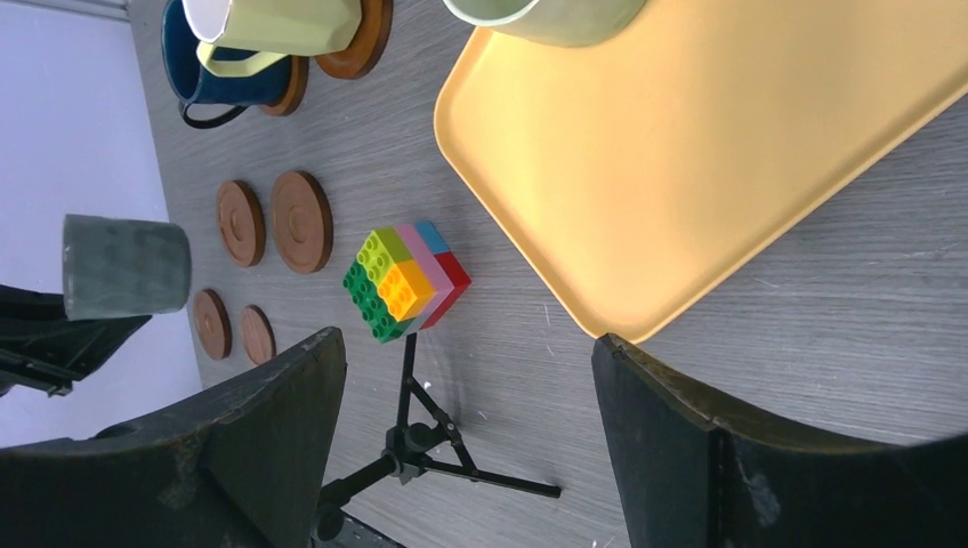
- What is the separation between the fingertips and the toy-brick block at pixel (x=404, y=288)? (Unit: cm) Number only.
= 21
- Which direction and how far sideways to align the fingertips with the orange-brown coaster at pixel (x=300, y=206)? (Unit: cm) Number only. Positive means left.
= 18
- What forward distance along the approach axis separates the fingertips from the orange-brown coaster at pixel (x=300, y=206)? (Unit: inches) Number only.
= 12
